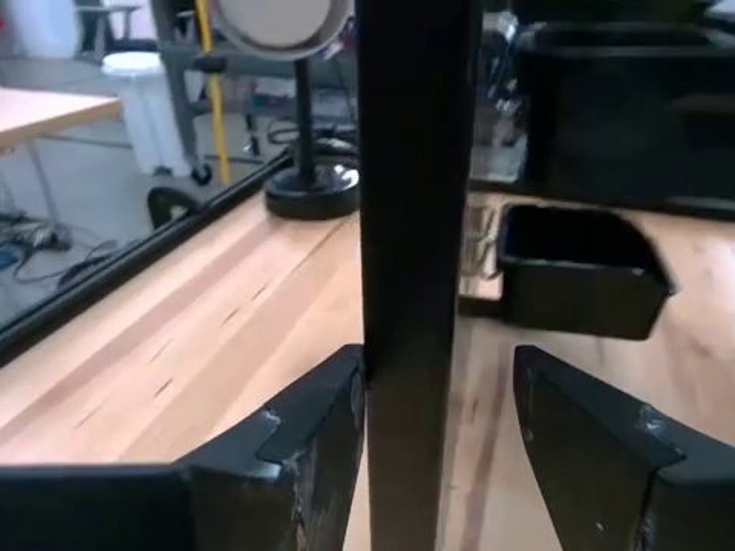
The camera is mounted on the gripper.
Who's farther from the camera here, the spot at column 101, row 178 or the spot at column 45, row 371? Answer: the spot at column 101, row 178
I want to know how far the spot at column 653, row 351 is from the camera. Answer: About 37.1 centimetres from the camera.
With the spot at column 720, row 60 as zero, what's the depth of the spot at column 60, row 199? Answer: Estimated 246.9 centimetres.
Depth to the spot at column 264, row 273, please. Answer: Somewhere near 49.5 centimetres.
How far off is the spot at column 60, row 199 from the spot at column 720, row 60? Answer: About 299.9 centimetres, straight-line.
how far away is the spot at column 326, row 219 from the camera in this shot Answer: 60.3 centimetres or so.
